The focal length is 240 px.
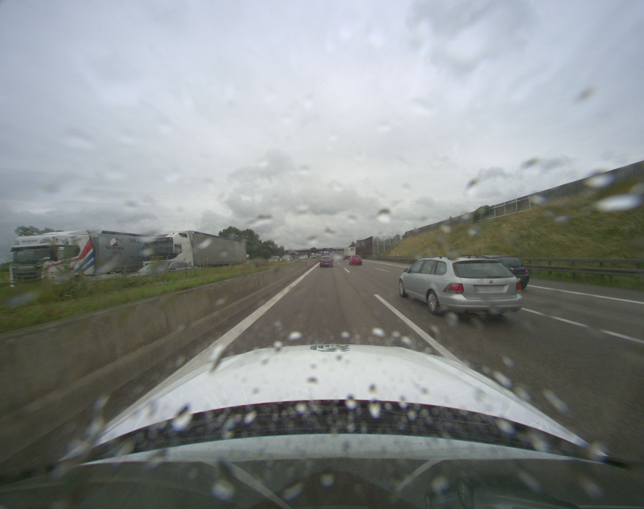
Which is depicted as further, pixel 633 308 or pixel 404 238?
pixel 404 238

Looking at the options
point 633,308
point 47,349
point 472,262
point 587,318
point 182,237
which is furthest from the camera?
point 182,237

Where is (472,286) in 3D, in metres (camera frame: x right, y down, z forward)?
(2.69, 0.61, 4.45)

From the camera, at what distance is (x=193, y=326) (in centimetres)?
444

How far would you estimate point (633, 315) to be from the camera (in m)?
5.65

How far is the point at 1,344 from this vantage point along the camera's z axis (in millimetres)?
1959

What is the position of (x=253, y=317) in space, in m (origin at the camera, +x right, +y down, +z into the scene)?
(-1.83, 1.59, 6.03)

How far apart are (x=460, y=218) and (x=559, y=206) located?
869 inches

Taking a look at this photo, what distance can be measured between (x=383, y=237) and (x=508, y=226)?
5043cm

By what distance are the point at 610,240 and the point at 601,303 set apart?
1328cm

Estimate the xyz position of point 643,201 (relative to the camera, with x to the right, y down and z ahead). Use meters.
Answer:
(21.55, -3.44, 16.40)

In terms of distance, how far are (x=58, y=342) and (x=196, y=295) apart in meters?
2.45

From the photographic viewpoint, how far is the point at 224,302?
597 centimetres

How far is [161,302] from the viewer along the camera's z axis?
3.85m

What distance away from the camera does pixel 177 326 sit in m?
4.09

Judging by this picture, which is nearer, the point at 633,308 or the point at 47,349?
the point at 47,349

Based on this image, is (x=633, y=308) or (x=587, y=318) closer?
(x=587, y=318)

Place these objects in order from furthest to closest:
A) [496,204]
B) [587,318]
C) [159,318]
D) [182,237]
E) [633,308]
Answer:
[496,204], [182,237], [633,308], [587,318], [159,318]

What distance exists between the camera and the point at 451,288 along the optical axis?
5117 mm

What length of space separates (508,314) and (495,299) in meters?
0.29

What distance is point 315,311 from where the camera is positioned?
258 inches

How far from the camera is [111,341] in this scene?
2880 millimetres

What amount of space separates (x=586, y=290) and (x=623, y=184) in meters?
19.9
